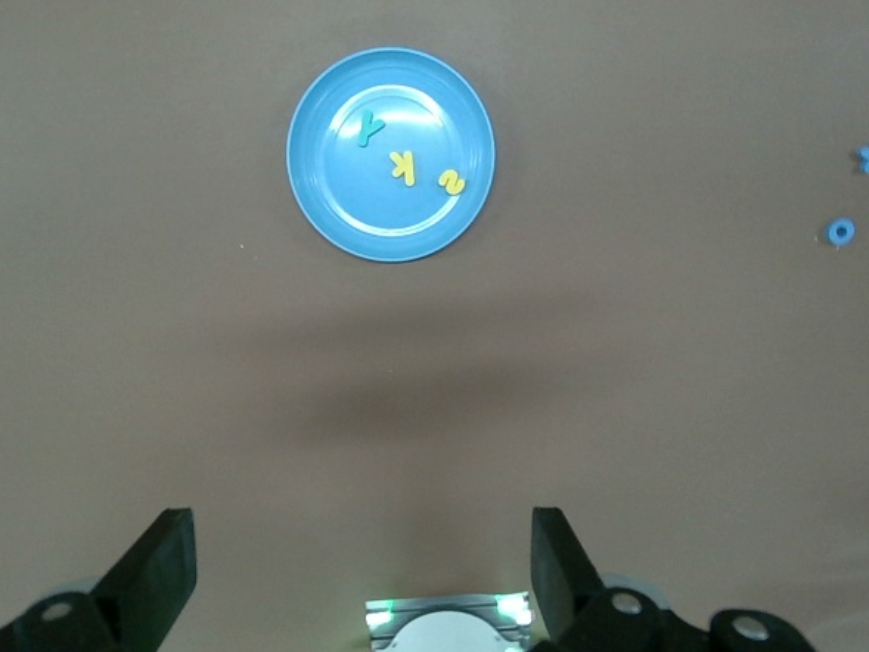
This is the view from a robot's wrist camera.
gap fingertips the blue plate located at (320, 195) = 43.8 centimeters.
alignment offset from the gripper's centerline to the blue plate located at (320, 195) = 7.0 centimeters to the left, 13.4 centimeters up.
